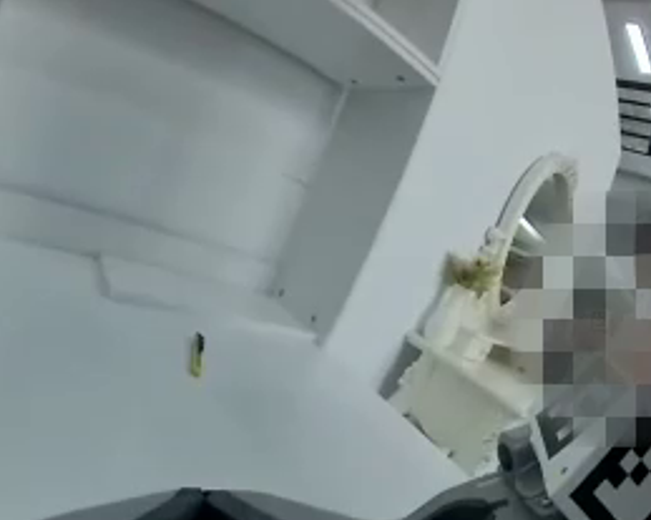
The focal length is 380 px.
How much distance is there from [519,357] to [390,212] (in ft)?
4.177

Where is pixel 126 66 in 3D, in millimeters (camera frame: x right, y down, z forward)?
(-322, -354, 575)

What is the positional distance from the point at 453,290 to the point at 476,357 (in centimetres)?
25.8

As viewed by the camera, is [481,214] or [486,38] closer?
[486,38]

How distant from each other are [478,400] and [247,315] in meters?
0.801

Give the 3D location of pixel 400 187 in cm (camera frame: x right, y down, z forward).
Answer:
(13.4, -12.8, 69.9)

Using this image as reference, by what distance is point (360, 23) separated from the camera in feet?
1.801

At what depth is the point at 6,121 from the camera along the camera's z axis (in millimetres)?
473

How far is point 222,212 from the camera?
76.7 cm

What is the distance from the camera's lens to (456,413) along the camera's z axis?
44.66 inches

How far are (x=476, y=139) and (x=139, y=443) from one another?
1237mm

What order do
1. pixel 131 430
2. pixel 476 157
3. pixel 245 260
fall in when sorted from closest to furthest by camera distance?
pixel 131 430, pixel 245 260, pixel 476 157

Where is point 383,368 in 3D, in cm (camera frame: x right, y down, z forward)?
(20.5, 35.8, 129.3)

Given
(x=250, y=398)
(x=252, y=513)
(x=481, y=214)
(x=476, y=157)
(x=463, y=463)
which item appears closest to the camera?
(x=252, y=513)

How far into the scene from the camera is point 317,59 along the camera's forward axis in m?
0.733

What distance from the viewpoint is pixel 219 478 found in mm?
258

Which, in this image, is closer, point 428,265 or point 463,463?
point 463,463

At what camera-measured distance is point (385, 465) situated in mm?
403

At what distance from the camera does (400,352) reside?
1.324 m

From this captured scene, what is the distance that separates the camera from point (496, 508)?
20.5 centimetres

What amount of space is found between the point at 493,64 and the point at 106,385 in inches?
52.05

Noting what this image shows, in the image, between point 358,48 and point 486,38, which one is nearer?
point 358,48

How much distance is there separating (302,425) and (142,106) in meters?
0.592
